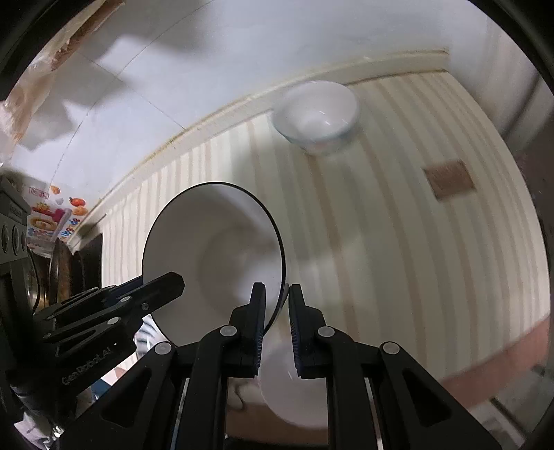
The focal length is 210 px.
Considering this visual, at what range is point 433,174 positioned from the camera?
9.13 inches

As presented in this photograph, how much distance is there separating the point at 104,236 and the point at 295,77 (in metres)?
0.666

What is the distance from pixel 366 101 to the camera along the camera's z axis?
289mm

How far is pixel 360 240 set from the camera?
25.7 centimetres

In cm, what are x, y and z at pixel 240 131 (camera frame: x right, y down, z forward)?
(-6.9, -19.7, 36.8)

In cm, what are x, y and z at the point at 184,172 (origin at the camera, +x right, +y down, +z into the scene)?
(-18.9, -12.8, 39.9)

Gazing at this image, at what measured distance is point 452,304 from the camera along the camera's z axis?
0.634ft

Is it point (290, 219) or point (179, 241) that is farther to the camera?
point (290, 219)

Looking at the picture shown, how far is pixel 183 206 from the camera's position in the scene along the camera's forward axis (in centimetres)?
13.8

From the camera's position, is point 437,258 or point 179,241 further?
point 437,258

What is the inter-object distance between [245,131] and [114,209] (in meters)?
0.466

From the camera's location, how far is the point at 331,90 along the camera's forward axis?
245 millimetres

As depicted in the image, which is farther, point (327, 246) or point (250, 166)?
point (250, 166)

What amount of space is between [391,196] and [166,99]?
39.2 centimetres

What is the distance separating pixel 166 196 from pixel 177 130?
14.1 centimetres

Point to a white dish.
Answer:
[294,391]

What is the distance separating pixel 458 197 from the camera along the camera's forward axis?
0.698 ft

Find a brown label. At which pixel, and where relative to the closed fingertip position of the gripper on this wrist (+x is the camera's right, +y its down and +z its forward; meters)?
(448,178), offset (0.242, -0.116, 0.092)

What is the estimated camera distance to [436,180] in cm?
22.9
